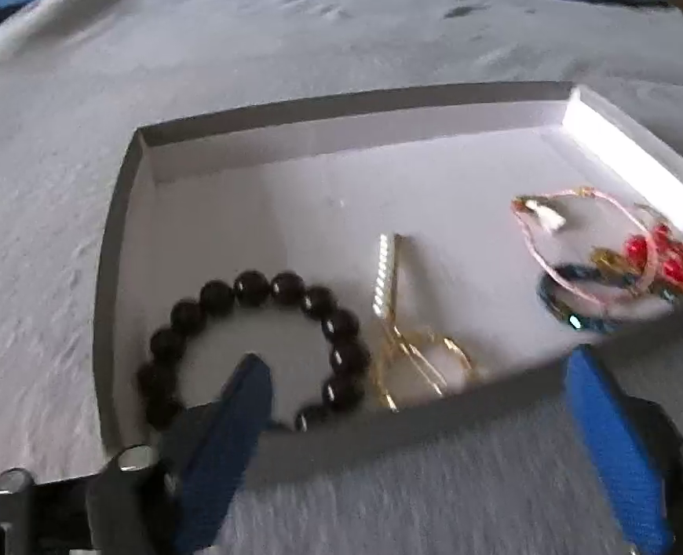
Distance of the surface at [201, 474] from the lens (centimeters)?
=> 7.9 centimeters
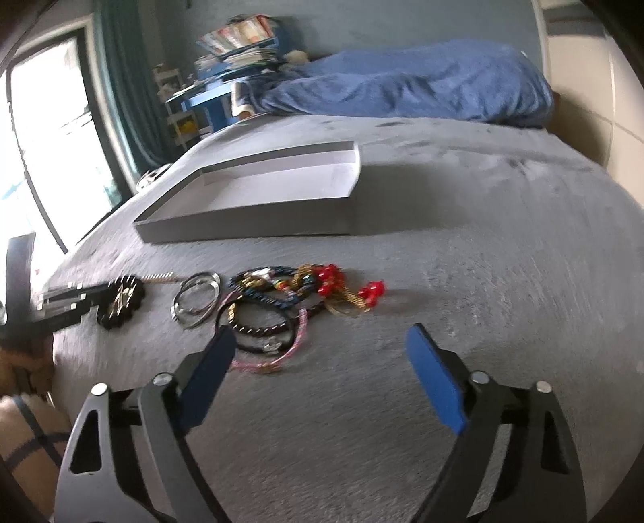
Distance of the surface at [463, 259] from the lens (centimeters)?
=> 17.1 centimeters
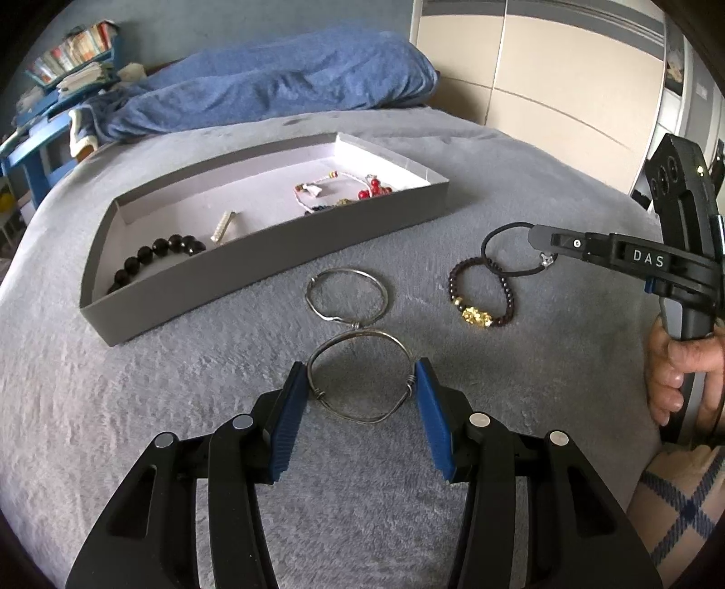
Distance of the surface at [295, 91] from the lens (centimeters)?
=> 72.5 centimeters
